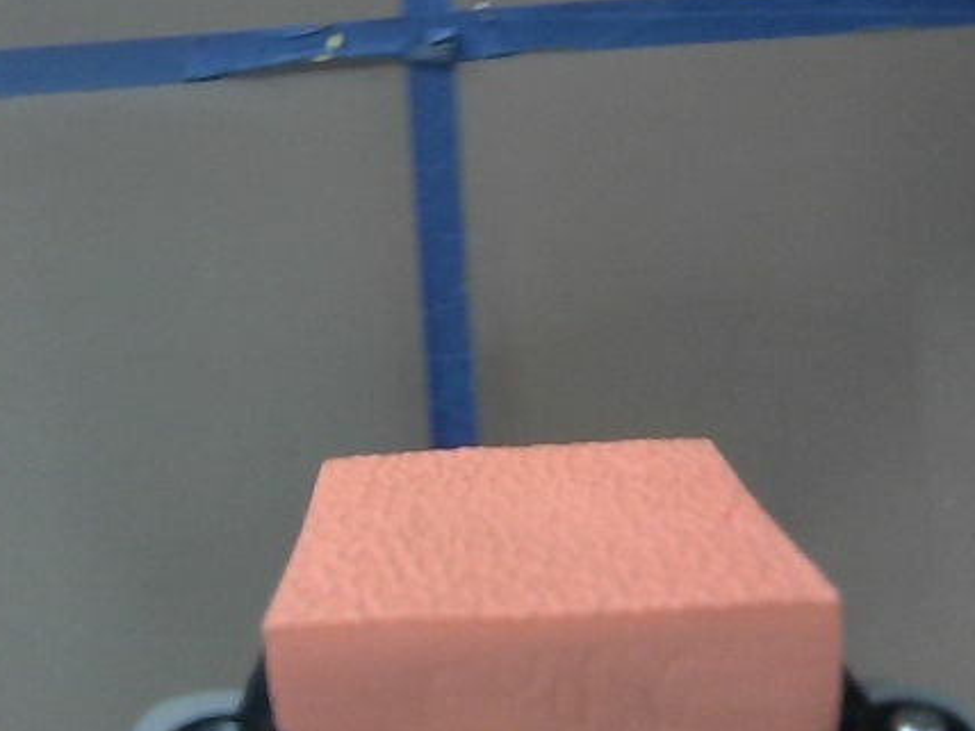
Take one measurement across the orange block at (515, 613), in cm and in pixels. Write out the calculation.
Actual span ≈ 5.8 cm
Opposite edges: (267, 613), (839, 613)
Apparent span = 839 - 267 = 572 px
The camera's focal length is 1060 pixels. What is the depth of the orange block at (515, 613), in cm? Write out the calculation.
Distance from the camera = focal length · actual span / apparent span = 1060 · 5.8 / 572 = 10.7 cm
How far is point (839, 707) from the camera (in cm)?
10.9
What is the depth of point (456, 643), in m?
0.106
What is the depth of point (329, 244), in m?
0.213
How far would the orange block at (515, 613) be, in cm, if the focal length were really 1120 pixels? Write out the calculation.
Distance from the camera = focal length · actual span / apparent span = 1120 · 5.8 / 572 = 11.4 cm
